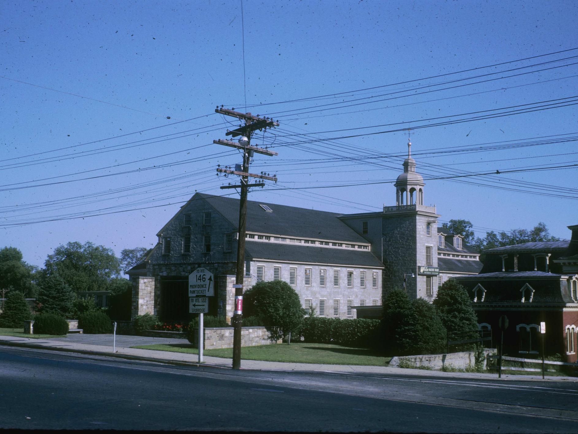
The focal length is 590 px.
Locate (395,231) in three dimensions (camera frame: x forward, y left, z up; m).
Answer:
(63.86, -11.56, -1.55)

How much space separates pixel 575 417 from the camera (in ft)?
45.4

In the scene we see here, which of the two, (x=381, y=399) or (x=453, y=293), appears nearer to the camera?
(x=381, y=399)

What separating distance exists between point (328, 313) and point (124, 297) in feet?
62.0

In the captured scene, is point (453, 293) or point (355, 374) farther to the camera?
point (453, 293)

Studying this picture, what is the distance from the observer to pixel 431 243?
213 ft

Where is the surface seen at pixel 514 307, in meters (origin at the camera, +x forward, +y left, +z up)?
(51.51, -19.74, -7.93)

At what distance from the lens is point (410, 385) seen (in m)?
19.5

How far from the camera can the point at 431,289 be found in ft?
209

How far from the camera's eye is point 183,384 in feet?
54.6

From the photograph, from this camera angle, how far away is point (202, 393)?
14752 mm

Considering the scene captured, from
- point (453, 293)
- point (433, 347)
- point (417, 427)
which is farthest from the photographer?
point (453, 293)

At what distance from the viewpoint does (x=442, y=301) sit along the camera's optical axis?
4402 cm

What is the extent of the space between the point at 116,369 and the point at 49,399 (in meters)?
7.73

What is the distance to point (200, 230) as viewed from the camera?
178 feet

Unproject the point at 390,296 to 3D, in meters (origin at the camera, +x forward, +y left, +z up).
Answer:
(37.24, -6.43, -5.05)

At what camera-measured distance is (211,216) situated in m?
53.6

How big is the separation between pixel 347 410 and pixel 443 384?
884 cm

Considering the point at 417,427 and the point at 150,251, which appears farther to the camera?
the point at 150,251

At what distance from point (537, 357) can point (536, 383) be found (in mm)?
25183

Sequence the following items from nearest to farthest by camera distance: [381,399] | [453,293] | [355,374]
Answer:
[381,399], [355,374], [453,293]

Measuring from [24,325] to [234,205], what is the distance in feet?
69.8

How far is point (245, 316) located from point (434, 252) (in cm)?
2798
